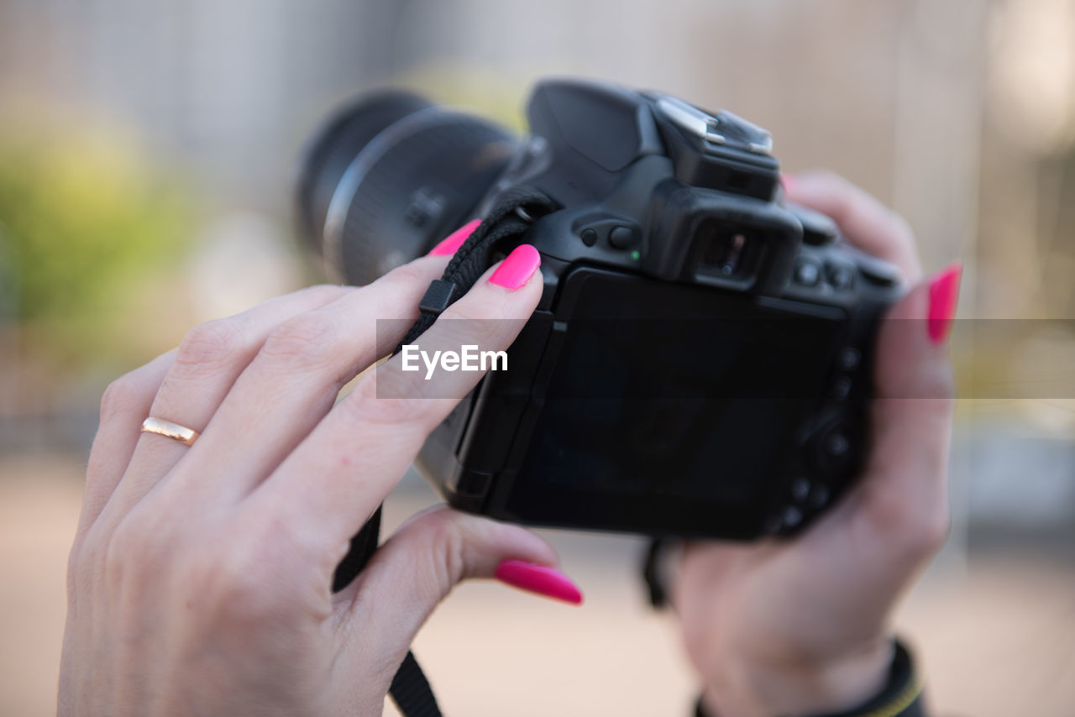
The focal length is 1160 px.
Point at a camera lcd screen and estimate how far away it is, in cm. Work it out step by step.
Position in the image: (673, 398)
Edges: (521, 466), (841, 327)
Size in pixels = √((841 - 521)² + (466 - 327)²) = 349 px
Physical size ≈ 7.3 cm
Distance from the camera = focal length · physical size / size in pixels = 1160 · 7.3 / 349 = 24.3 cm
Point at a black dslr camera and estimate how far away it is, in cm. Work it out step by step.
Position in the image: (626, 307)
Edges: (338, 114), (858, 467)
Size in pixels = √((858 - 338)² + (467 - 114)²) = 628 px
Physical size ≈ 13.3 cm
Distance from the camera = focal length · physical size / size in pixels = 1160 · 13.3 / 628 = 24.6 cm
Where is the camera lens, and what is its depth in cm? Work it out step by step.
Position in the image: (395, 180)
Edges: (302, 232), (494, 125)
Size in pixels = √((494 - 302)² + (232 - 125)²) = 220 px
Physical size ≈ 5.7 cm
Distance from the camera = focal length · physical size / size in pixels = 1160 · 5.7 / 220 = 30.1 cm
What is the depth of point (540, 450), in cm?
23.4
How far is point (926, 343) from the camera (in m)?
0.267
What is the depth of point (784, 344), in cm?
25.1
